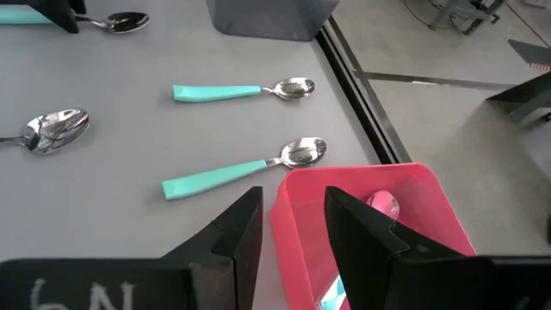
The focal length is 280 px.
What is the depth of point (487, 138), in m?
2.070
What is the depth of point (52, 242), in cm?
22.2
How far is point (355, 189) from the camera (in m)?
0.321
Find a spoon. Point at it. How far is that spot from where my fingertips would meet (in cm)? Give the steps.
Where the fingertips would meet: at (301, 201), depth ~ 10.9 cm
Spoon: at (303, 151), depth ~ 33.2 cm
Forward = object depth - fingertip depth = 33.2 - 10.9 = 22.3 cm
Right of the fingertips ~ 2.4 cm
Down from the fingertips ~ -2.0 cm
Total distance = sqrt(forward**2 + right**2 + down**2) = sqrt(22.3**2 + 2.4**2 + (-2.0)**2) = 22.5 cm
